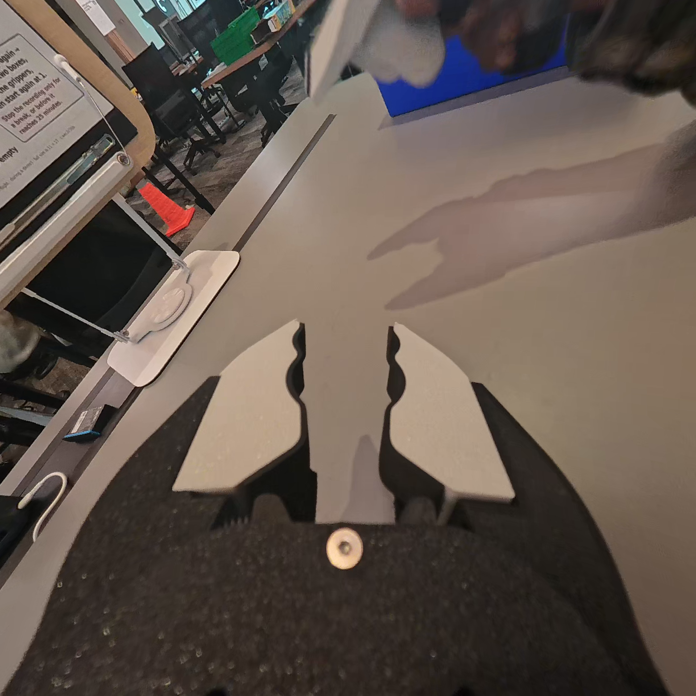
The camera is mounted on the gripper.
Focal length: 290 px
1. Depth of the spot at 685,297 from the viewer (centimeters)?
16.3
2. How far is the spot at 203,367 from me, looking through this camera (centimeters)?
33.3
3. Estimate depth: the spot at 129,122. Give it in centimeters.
33.0
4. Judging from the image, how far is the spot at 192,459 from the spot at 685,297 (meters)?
0.250
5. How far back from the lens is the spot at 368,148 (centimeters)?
42.0
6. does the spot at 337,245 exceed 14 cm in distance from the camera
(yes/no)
Yes
